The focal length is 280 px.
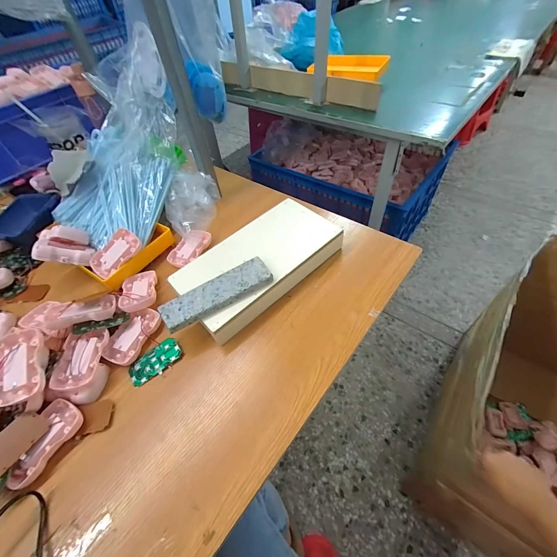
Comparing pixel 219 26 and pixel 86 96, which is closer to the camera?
pixel 86 96

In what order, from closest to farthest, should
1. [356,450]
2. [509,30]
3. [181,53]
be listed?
[181,53]
[356,450]
[509,30]

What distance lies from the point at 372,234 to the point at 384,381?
78.0cm

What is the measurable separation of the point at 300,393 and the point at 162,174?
48.8cm

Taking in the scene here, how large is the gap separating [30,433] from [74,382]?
0.065m

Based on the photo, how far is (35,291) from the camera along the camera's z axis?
1.705ft

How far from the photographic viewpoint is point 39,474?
322mm

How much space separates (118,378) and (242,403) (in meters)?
0.184

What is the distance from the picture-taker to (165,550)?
27.5cm

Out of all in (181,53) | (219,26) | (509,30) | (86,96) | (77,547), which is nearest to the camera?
(77,547)

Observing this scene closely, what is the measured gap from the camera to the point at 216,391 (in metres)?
0.364

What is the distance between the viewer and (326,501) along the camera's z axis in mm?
877

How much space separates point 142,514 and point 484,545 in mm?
1000

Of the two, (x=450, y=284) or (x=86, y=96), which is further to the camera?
(x=450, y=284)

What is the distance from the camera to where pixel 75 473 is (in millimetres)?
325

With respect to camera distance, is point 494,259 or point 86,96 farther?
point 494,259

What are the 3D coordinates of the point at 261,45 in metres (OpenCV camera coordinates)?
(-0.061, -0.850, 1.016)

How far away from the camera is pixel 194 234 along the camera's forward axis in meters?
0.530

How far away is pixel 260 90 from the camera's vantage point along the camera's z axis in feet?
3.447

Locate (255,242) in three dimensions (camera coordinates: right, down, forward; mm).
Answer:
(-39, -63, 484)

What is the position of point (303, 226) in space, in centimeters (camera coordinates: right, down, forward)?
(4.4, -9.1, 49.0)

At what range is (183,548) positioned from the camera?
274 millimetres

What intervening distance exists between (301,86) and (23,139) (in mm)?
865
